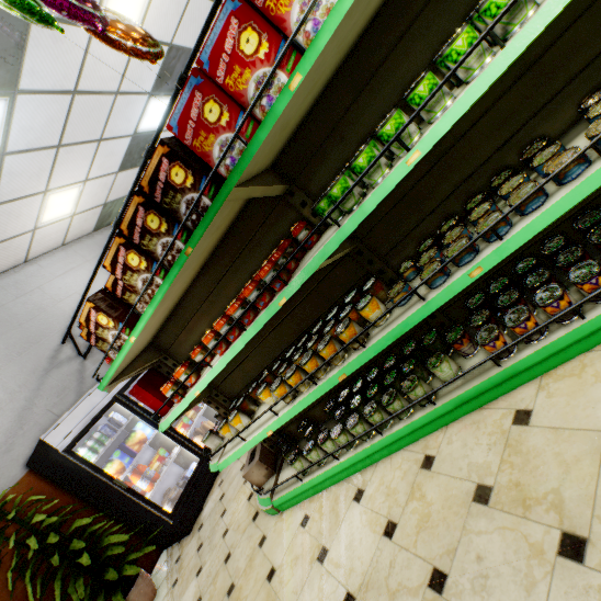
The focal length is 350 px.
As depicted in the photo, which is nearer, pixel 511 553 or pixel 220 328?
pixel 511 553

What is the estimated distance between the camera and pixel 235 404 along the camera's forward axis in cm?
331

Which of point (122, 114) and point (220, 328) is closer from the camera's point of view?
point (220, 328)

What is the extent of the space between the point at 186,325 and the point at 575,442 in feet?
9.08

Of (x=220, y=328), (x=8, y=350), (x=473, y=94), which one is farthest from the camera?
(x=8, y=350)

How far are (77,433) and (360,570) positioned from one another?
428cm

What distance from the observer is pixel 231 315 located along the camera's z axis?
2.51 meters

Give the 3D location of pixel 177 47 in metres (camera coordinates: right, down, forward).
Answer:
(-2.14, -4.39, 6.13)

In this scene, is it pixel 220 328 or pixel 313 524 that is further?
pixel 313 524

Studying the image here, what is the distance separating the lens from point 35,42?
3950 mm

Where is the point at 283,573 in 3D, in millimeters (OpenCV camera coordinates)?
(-124, 2002, 2580)

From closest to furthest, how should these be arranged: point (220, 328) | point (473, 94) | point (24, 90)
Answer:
point (473, 94)
point (220, 328)
point (24, 90)

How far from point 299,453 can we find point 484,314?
185 centimetres

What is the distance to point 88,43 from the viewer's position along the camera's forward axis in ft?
14.9

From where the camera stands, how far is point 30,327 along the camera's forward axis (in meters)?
6.09

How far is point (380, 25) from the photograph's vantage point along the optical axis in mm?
1790

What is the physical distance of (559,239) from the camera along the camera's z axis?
1.99 m

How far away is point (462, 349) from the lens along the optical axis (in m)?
2.20

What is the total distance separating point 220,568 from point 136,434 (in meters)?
2.59

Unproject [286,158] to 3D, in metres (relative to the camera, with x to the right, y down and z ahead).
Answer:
(-0.09, -0.90, 2.22)

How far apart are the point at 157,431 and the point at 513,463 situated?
5060 millimetres

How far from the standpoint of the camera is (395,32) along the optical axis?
1.79 m

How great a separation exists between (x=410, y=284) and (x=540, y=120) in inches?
42.5
